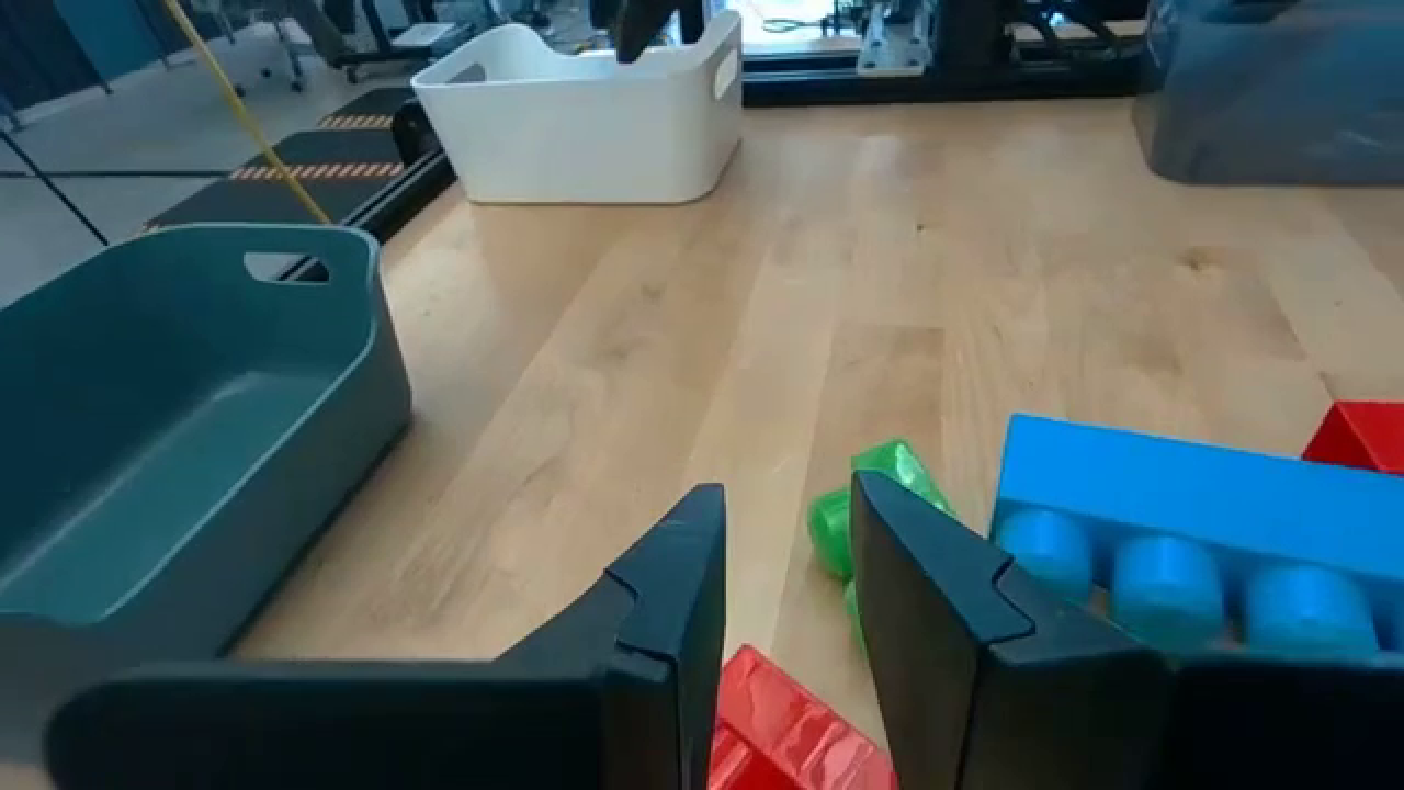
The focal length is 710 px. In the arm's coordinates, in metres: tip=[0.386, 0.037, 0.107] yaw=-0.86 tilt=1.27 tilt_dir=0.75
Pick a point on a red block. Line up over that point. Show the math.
Red block: at (782, 725)
Spot straight below the gripper: (793, 762)
Offset right in the picture ≈ -0.001 m
Offset up in the picture ≈ 0.009 m
Picture right, in the arm's axes = (cos(yaw), sin(yaw)) = (cos(-0.86), sin(-0.86)) = (0.652, -0.758)
Picture up, in the arm's axes = (-sin(yaw), cos(yaw)) = (0.758, 0.652)
Move = offset right × picture right + offset up × picture up = -0.001 × (0.652, -0.758) + 0.009 × (0.758, 0.652) = (0.006, 0.007) m
Target = tip + move = (0.386, 0.037) + (0.006, 0.007) = (0.392, 0.044) m
Distance to move = √(0.006² + 0.007²) = 0.009 m
Lined up already (within 0.02 m)? 0.009 < 0.02, so yes
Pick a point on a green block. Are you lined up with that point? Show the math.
Green block: at (830, 527)
Spot straight below the gripper: (793, 762)
Offset right in the picture ≈ 0.017 m
Offset up in the picture ≈ 0.074 m
Picture right, in the arm's axes = (cos(yaw), sin(yaw)) = (cos(-0.86), sin(-0.86)) = (0.652, -0.758)
Picture up, in the arm's axes = (-sin(yaw), cos(yaw)) = (0.758, 0.652)
Move = offset right × picture right + offset up × picture up = 0.017 × (0.652, -0.758) + 0.074 × (0.758, 0.652) = (0.067, 0.035) m
Target = tip + move = (0.386, 0.037) + (0.067, 0.035) = (0.453, 0.072) m
Distance to move = √(0.067² + 0.035²) = 0.076 m
Lined up (within 0.02 m)? 0.076 ≥ 0.02, so no
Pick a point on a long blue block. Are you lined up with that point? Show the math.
Long blue block: at (1187, 527)
Spot straight below the gripper: (793, 762)
Offset right in the picture ≈ 0.113 m
Offset up in the picture ≈ 0.057 m
Picture right, in the arm's axes = (cos(yaw), sin(yaw)) = (cos(-0.86), sin(-0.86)) = (0.652, -0.758)
Picture up, in the arm's axes = (-sin(yaw), cos(yaw)) = (0.758, 0.652)
Move = offset right × picture right + offset up × picture up = 0.113 × (0.652, -0.758) + 0.057 × (0.758, 0.652) = (0.117, -0.048) m
Target = tip + move = (0.386, 0.037) + (0.117, -0.048) = (0.503, -0.011) m
Distance to move = √(0.117² + (-0.048)²) = 0.126 m
Lined up (within 0.02 m)? 0.126 ≥ 0.02, so no
